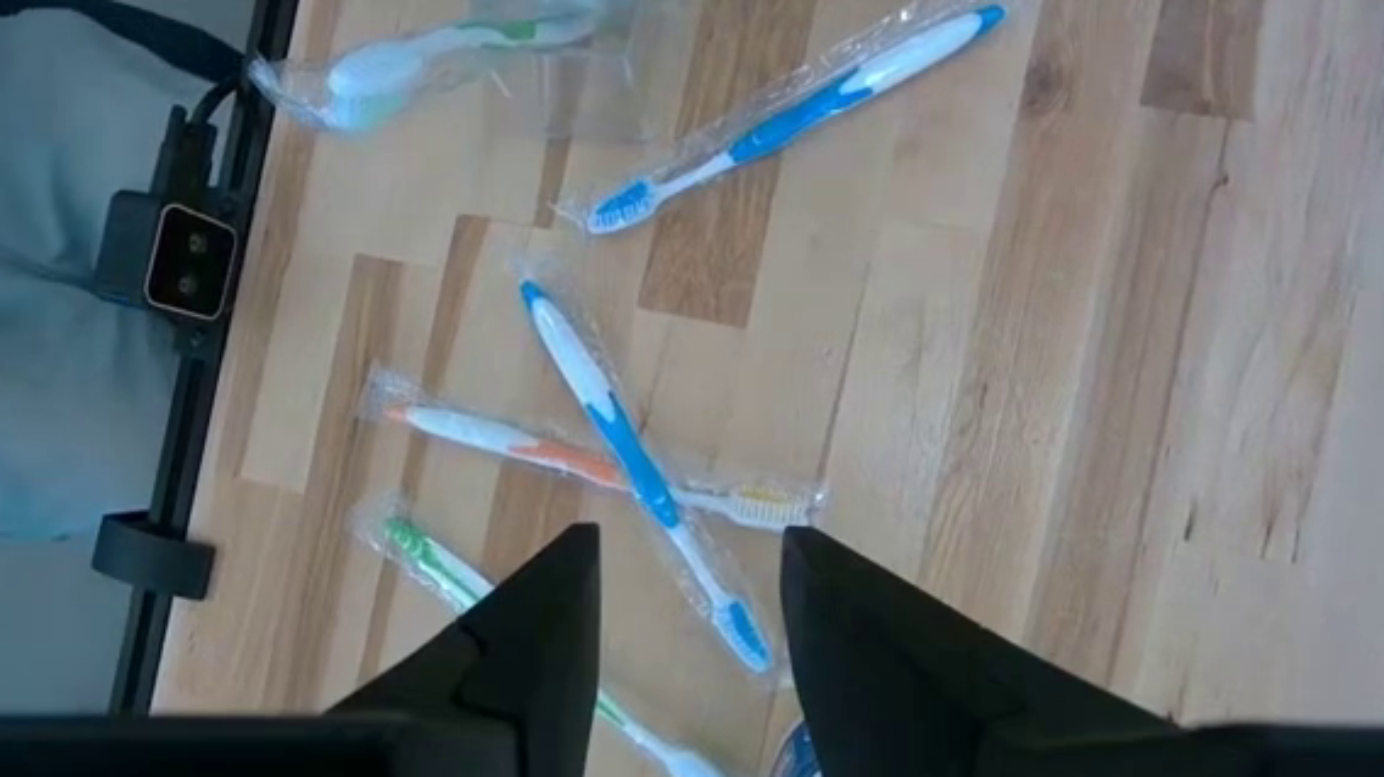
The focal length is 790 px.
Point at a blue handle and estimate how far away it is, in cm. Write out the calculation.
Location: (829, 101)
Endpoints: (732, 158), (844, 93)
Span in the image = sqrt((844 - 732)^2 + (158 - 93)^2) = 129 px
Actual span ≈ 5.0 cm
Depth = focal length * actual span / span in the image = 790 * 5.0 / 129 = 30.6 cm
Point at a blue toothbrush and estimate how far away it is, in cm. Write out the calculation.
Location: (732, 622)
Endpoints: (525, 280), (764, 671)
Span in the image = sqrt((764 - 525)^2 + (671 - 280)^2) = 458 px
Actual span ≈ 19.1 cm
Depth = focal length * actual span / span in the image = 790 * 19.1 / 458 = 32.9 cm
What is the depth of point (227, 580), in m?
0.362
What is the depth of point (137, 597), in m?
0.368
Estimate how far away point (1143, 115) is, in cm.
30.6
